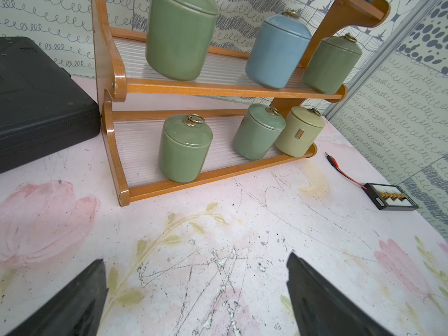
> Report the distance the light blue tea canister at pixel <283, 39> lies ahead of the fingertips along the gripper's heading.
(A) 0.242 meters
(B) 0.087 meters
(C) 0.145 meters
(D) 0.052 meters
A
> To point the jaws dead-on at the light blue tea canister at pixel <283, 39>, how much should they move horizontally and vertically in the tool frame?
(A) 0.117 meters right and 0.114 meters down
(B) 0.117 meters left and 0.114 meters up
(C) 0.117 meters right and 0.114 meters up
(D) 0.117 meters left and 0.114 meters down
C
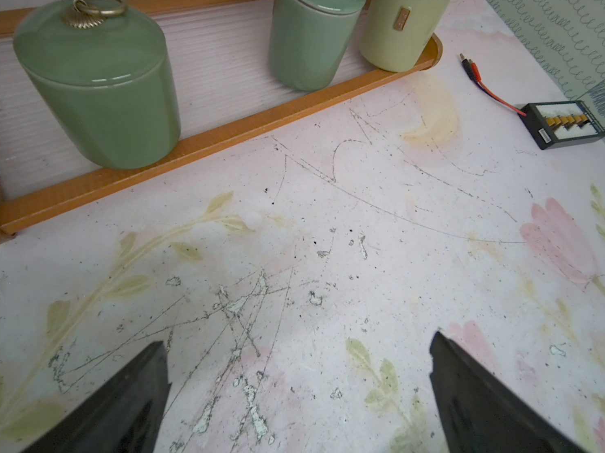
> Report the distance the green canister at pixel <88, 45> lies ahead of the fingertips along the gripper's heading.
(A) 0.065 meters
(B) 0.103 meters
B
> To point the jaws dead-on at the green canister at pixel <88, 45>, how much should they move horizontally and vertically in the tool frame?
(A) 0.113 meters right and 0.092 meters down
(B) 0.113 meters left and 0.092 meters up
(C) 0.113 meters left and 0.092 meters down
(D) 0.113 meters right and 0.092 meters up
B
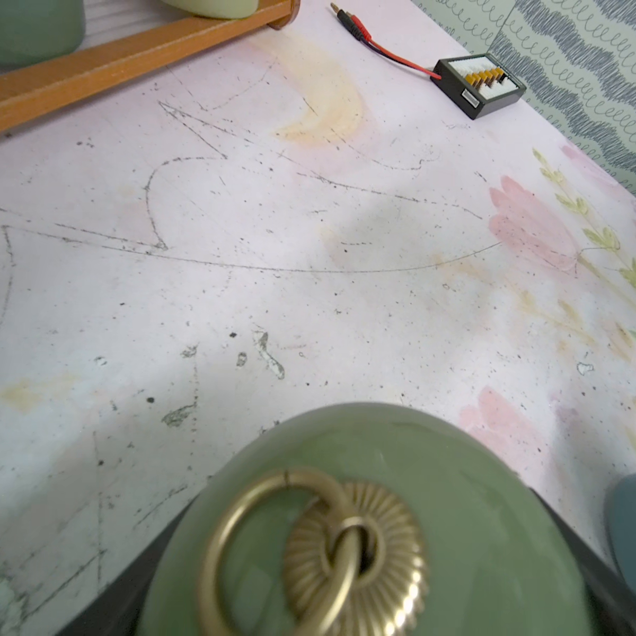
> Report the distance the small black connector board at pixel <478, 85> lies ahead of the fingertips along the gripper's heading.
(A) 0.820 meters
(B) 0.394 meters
B
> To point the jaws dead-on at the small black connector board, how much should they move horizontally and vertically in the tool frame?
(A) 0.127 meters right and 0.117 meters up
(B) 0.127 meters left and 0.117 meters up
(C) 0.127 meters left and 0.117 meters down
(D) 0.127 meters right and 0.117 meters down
A
